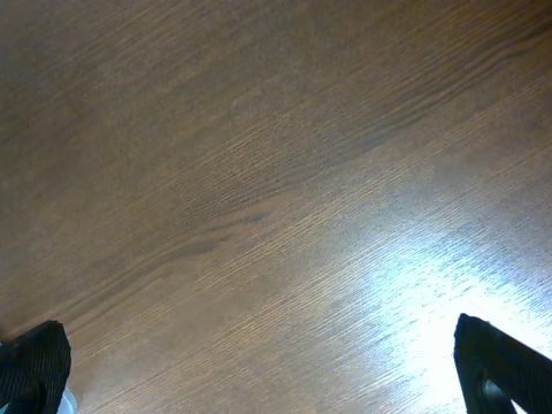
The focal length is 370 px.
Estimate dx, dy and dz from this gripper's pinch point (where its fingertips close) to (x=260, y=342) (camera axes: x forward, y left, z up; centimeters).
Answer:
(23.7, 0.6, -8.6)

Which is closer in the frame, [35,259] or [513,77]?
[35,259]

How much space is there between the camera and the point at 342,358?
0.339 m

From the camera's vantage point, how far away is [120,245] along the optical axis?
0.315 meters

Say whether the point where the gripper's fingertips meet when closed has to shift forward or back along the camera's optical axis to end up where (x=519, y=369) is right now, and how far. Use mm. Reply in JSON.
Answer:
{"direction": "back", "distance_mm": 19}

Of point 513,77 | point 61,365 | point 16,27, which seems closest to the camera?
point 61,365

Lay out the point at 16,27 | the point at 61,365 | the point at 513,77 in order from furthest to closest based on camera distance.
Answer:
the point at 513,77 > the point at 16,27 > the point at 61,365

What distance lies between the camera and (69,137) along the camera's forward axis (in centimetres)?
30.6

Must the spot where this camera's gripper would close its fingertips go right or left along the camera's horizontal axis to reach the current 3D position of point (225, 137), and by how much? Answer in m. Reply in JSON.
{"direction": "left", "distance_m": 0.036}

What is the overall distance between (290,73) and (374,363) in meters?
0.268

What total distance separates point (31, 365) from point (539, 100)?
0.409 meters

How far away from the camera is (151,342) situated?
0.322 meters

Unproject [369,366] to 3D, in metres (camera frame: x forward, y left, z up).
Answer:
(0.342, -0.083, -0.143)

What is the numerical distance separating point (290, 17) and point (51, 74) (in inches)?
8.26

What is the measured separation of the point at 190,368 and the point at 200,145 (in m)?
0.197

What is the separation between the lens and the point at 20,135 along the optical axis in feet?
0.989

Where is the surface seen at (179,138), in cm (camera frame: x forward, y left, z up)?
(31.5, 8.3, 5.9)

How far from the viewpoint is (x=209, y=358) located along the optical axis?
1.076 feet

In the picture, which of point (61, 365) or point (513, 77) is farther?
point (513, 77)

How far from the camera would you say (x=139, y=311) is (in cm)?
32.0

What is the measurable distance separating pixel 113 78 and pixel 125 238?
0.451 feet

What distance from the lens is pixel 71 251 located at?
1.021ft

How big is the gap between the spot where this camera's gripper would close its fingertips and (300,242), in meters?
0.237

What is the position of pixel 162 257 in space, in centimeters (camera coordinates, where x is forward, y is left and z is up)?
(31.9, 9.9, -4.4)

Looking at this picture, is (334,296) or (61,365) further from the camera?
(334,296)

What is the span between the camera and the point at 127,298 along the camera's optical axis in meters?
0.318
